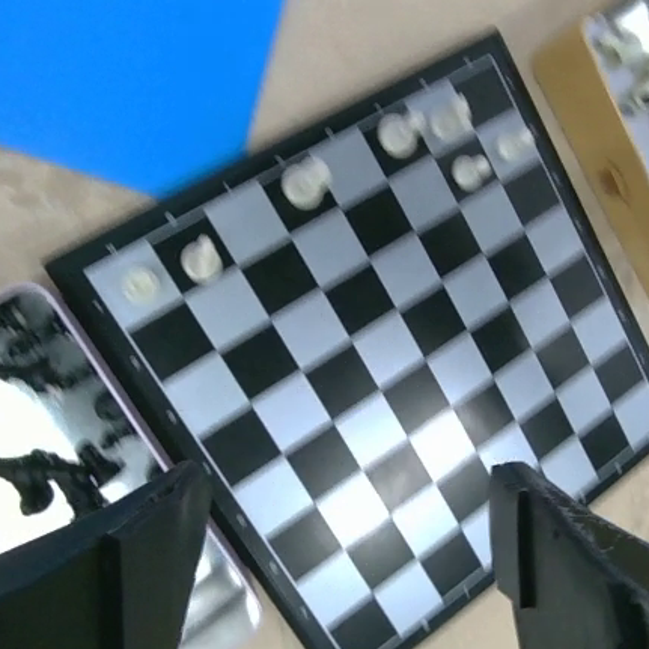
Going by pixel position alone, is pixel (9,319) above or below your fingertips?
Above
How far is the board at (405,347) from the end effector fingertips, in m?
About 0.218 metres
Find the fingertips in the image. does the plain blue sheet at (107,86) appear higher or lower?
Higher
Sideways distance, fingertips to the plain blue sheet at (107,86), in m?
Left by 0.131 metres
